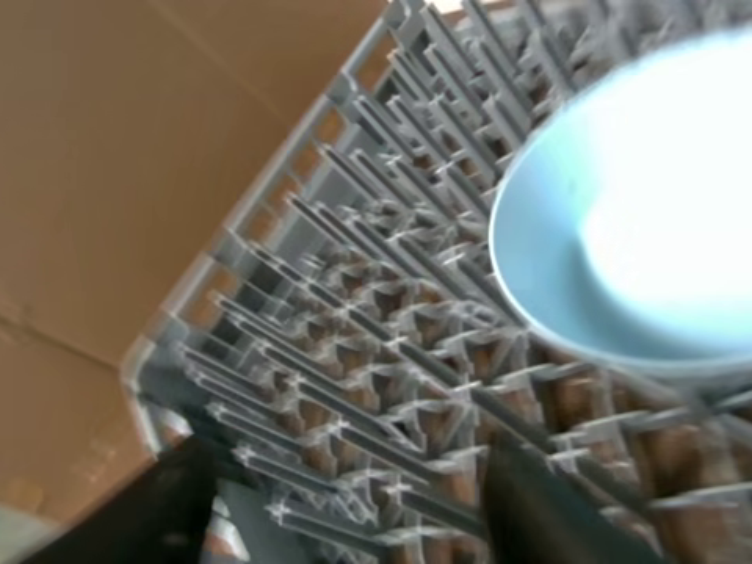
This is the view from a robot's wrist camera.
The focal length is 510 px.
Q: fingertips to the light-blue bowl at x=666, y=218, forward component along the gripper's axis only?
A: Approximately 12.2 centimetres.
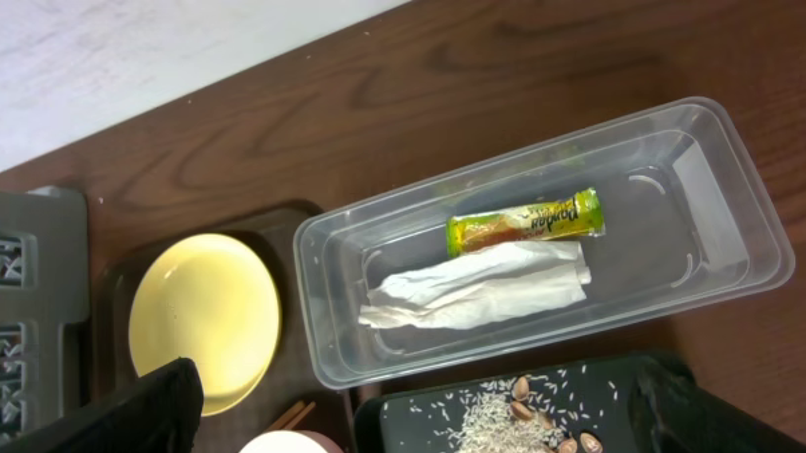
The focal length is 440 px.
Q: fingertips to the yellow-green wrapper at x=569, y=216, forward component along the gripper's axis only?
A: Approximately 26.8 centimetres.
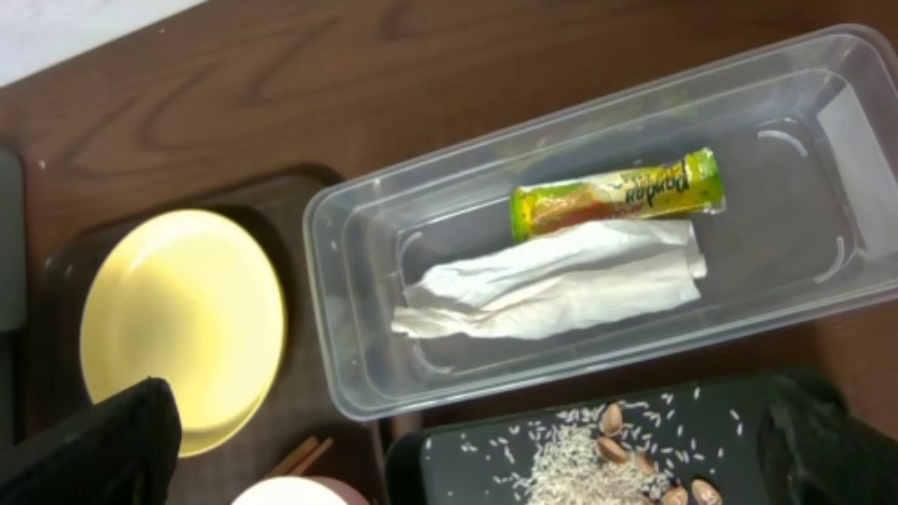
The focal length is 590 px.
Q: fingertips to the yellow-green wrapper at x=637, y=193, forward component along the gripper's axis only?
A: Approximately 26.9 centimetres.
